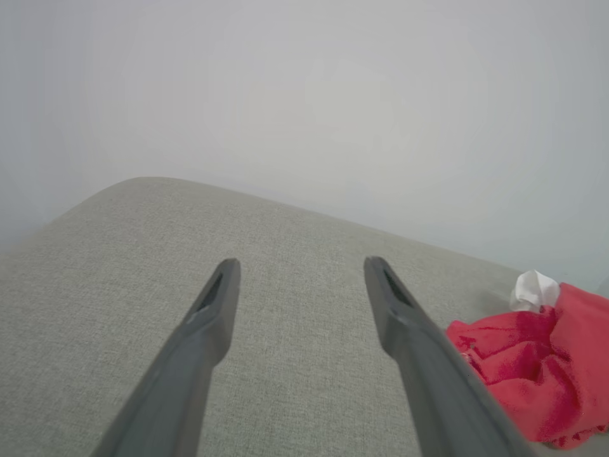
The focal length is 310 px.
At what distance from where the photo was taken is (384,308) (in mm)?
83

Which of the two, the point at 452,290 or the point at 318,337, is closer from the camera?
the point at 318,337

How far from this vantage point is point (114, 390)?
0.21 m

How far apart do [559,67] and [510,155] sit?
0.16 metres

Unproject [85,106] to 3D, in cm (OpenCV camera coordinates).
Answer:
(-42.2, -23.5, 58.1)

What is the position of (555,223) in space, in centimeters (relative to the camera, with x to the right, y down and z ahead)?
(52.9, -1.0, 64.1)

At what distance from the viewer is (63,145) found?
2.049 feet

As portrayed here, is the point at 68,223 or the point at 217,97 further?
the point at 217,97

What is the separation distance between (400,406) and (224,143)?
0.52 meters

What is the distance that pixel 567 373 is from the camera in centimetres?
21.9

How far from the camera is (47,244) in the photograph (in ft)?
1.00

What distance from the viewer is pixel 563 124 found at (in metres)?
0.54

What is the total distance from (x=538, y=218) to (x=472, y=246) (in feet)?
0.47

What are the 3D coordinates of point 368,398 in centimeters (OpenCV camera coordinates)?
(4.8, 12.9, 23.6)

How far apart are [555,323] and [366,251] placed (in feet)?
0.67

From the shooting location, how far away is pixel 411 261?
405 mm

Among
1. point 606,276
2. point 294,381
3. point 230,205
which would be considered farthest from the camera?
point 606,276

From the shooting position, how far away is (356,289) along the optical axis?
1.088 ft

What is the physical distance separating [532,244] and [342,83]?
1.761 ft

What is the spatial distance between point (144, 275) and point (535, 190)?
0.70m

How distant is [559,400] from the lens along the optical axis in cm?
21.8

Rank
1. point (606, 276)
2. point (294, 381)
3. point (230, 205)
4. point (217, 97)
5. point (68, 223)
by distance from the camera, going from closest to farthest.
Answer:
1. point (294, 381)
2. point (68, 223)
3. point (230, 205)
4. point (217, 97)
5. point (606, 276)

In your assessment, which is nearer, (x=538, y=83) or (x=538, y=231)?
(x=538, y=83)
